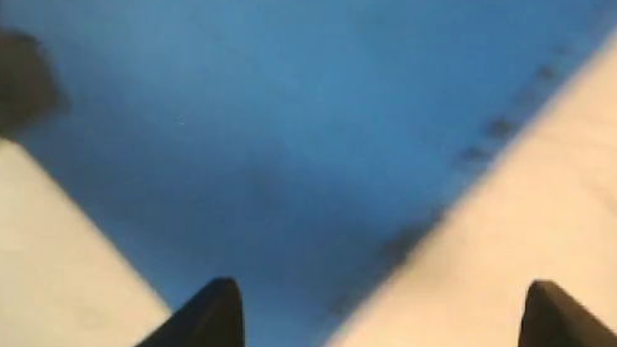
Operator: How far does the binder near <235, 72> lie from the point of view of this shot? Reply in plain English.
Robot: Maybe 0.167m.
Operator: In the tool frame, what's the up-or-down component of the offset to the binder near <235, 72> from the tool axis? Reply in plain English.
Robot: Roughly 0.035m up.
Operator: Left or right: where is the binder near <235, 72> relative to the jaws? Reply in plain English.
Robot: Looks like left.
